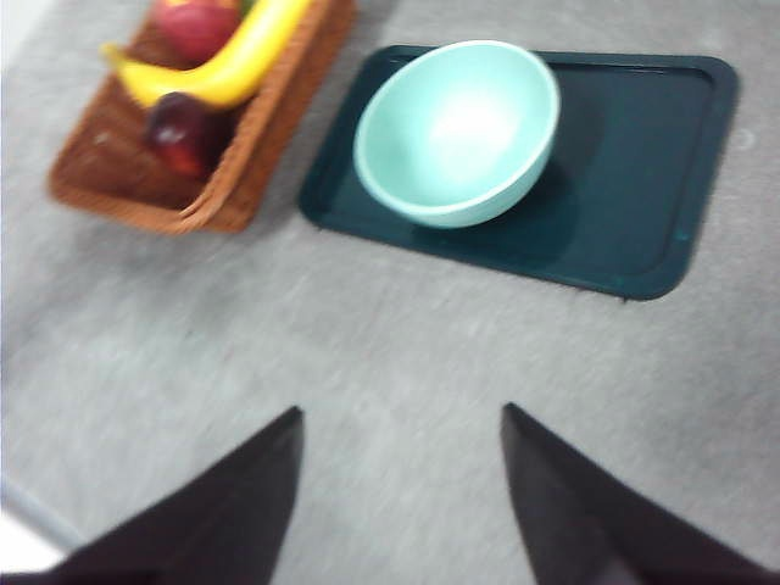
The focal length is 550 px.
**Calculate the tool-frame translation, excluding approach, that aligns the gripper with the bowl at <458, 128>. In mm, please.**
40 mm right; 40 mm up

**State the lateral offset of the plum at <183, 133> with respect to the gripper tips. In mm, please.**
157 mm left

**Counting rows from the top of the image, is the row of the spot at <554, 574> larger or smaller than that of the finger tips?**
Larger

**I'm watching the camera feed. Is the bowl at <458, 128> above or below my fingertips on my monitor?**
Above

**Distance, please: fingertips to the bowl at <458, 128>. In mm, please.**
Approximately 290 mm

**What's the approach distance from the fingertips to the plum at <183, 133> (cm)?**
Approximately 31.0 cm

